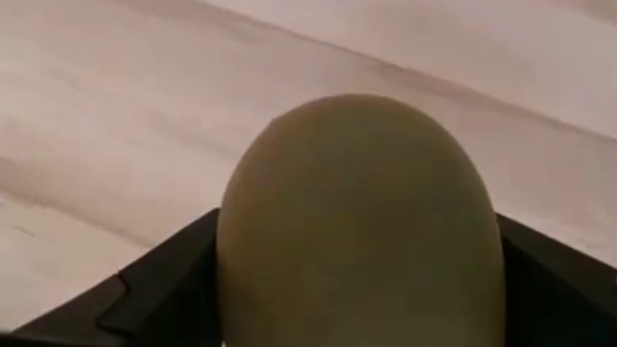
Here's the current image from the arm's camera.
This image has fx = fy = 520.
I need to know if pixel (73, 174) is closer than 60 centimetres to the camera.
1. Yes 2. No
1
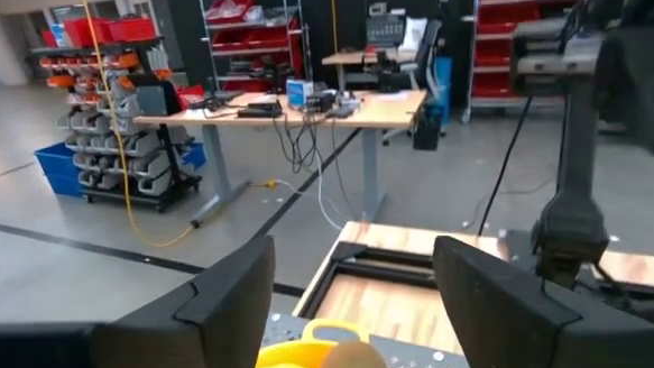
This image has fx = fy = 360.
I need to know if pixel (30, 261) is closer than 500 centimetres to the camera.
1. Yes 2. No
1
